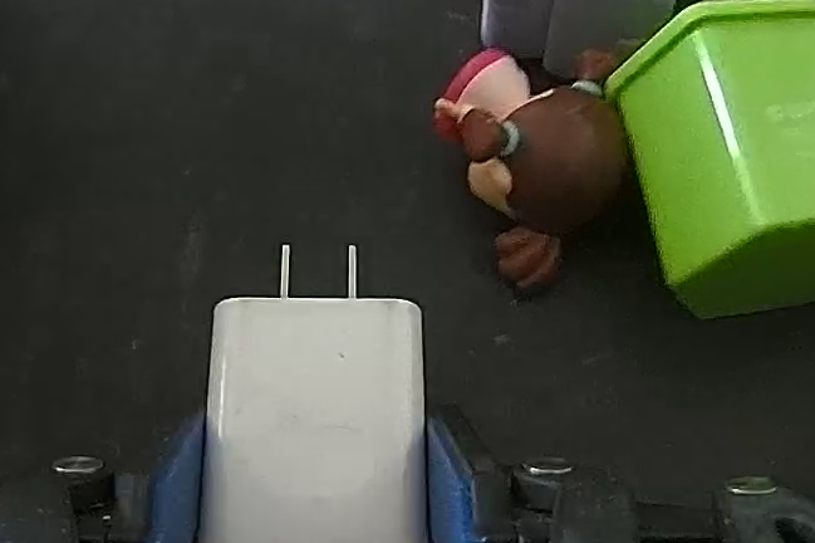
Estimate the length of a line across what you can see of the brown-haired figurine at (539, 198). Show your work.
Real span ≈ 4.6 cm
Endpoints: (524, 72), (549, 283)
Apparent span = sqrt((549 - 524)^2 + (283 - 72)^2) = 212 px
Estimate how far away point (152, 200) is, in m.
0.21
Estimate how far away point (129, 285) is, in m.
0.20
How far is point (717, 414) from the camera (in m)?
0.17
